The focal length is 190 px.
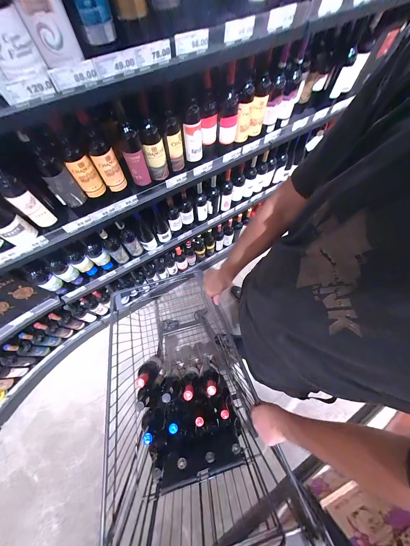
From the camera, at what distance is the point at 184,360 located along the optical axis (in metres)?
1.244

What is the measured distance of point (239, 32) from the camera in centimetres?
49.1

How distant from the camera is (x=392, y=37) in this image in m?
0.789

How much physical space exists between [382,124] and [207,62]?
0.520m

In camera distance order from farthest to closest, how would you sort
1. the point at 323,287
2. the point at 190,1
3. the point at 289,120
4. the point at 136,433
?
the point at 289,120, the point at 136,433, the point at 190,1, the point at 323,287

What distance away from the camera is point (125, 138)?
1.905ft

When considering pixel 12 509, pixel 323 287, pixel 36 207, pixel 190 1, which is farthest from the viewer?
pixel 12 509

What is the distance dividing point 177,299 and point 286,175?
3.484 ft

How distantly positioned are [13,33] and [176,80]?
0.316m

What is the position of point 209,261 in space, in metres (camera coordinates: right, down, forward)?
(0.030, -0.086, 1.395)

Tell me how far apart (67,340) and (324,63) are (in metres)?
1.843

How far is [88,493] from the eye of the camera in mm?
1033

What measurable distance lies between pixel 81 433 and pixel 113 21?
67.68 inches

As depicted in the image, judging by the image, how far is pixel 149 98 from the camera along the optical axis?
1.696 feet

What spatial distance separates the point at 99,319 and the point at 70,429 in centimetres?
65.7

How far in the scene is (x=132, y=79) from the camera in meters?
0.447

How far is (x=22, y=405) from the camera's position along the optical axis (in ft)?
3.865

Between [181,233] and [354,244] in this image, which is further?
[181,233]

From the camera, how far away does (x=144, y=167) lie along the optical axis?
0.658m

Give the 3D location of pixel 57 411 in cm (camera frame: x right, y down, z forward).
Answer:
(-90.3, 85.2, 118.5)

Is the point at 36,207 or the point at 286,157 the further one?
the point at 286,157

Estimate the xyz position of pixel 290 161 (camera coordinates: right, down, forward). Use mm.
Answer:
(477, -626, 1081)

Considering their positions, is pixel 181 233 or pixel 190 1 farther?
pixel 181 233
